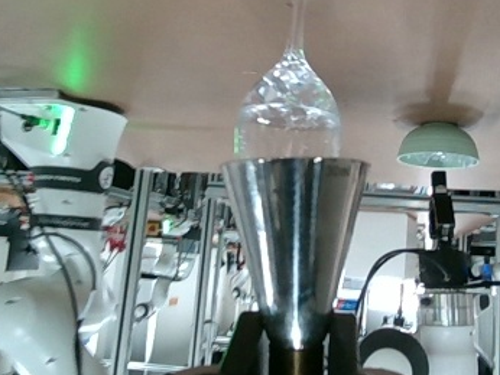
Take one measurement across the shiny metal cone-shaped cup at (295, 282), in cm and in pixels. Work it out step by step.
True size ≈ 4.8 cm
Endpoints: (295, 159), (295, 349)
Size in pixels = 349 - 159 = 190 px
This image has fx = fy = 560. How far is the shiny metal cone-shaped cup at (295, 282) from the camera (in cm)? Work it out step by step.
Depth = focal length · true size / size in pixels = 560 · 4.8 / 190 = 14.1 cm
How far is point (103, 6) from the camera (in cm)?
55.2
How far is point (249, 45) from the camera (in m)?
0.63
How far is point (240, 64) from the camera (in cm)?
68.7
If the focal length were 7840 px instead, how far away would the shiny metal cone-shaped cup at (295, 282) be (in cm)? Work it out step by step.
Depth = focal length · true size / size in pixels = 7840 · 4.8 / 190 = 198.1 cm
